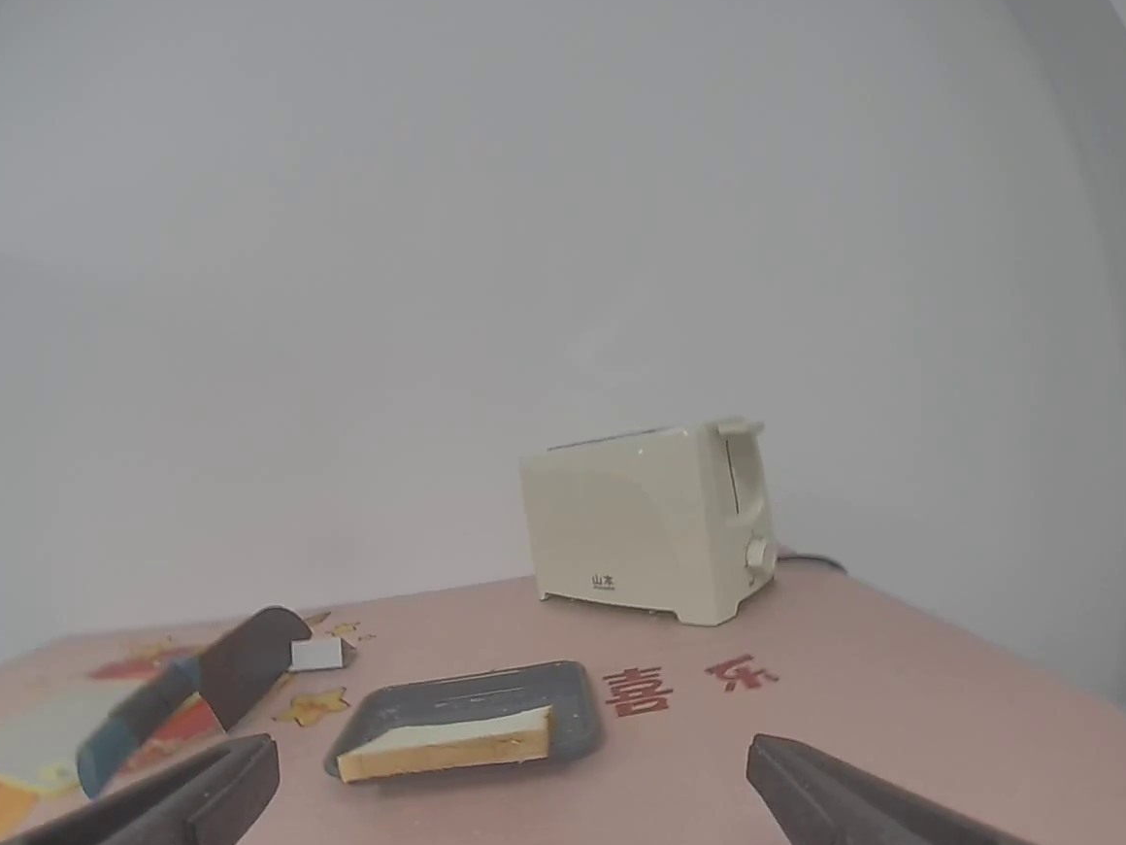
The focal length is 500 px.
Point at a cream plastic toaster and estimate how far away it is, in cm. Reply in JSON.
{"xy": [656, 522], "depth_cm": 39.7}
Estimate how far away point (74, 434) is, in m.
0.673
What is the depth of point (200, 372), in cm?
65.0
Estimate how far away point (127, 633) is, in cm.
62.5
